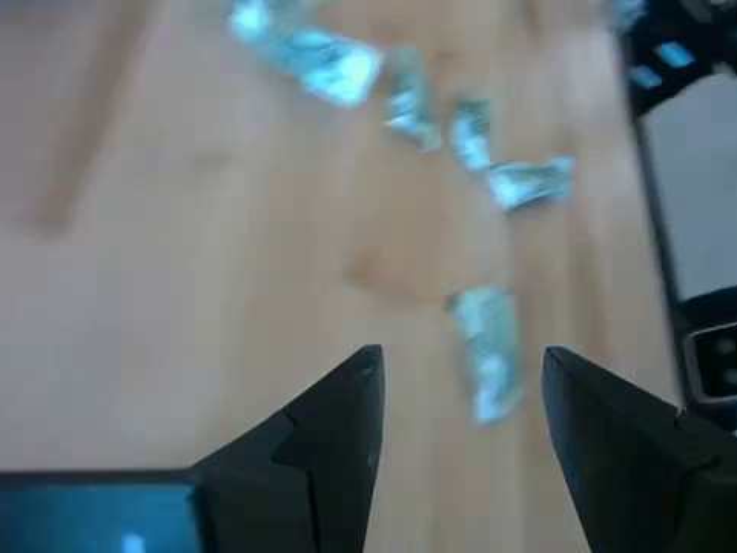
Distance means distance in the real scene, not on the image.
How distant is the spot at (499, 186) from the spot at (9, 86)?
20.0cm or so.
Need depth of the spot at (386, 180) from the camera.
Roughly 22.0cm from the viewpoint.
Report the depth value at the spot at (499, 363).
20.9cm or so.
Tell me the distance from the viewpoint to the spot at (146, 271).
Roughly 15.9cm.
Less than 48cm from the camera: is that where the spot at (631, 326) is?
Yes.
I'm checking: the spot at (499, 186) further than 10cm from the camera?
Yes.
